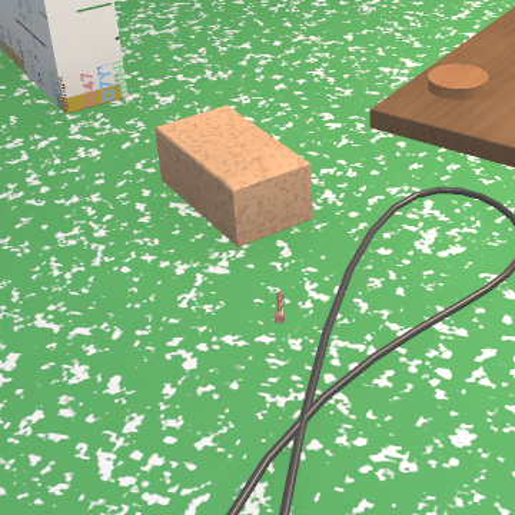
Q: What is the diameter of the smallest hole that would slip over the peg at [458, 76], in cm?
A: 3.3cm
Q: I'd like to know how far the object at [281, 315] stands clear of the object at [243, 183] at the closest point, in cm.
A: 4.3cm
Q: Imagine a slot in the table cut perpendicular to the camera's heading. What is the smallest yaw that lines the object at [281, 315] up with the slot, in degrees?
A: 87 deg
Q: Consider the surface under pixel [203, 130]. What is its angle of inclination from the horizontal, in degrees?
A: 0 deg
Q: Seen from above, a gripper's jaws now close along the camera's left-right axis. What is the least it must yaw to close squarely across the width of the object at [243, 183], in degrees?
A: 29 deg
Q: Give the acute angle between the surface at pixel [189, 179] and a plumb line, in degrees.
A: 0 deg
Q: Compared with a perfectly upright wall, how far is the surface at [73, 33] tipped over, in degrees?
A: 0 deg
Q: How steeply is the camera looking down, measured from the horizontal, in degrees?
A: 34 deg
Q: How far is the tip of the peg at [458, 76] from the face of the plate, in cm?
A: 0.7cm
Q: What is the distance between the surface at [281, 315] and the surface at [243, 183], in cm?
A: 6.9cm
